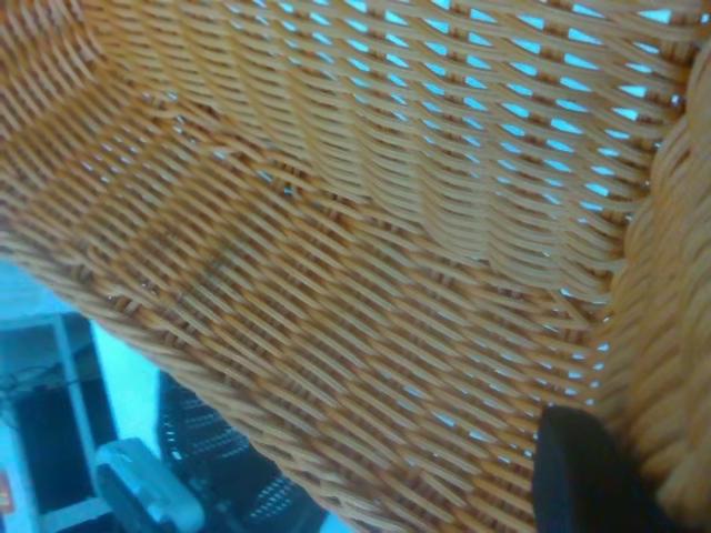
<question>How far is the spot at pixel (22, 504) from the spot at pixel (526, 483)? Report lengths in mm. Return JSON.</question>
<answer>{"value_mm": 1382}</answer>
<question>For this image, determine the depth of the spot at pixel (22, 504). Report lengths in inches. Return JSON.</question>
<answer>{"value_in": 52.4}</answer>
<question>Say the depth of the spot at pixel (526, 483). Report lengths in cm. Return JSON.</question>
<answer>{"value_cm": 19.9}</answer>
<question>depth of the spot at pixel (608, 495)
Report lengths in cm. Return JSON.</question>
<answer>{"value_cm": 9.0}</answer>
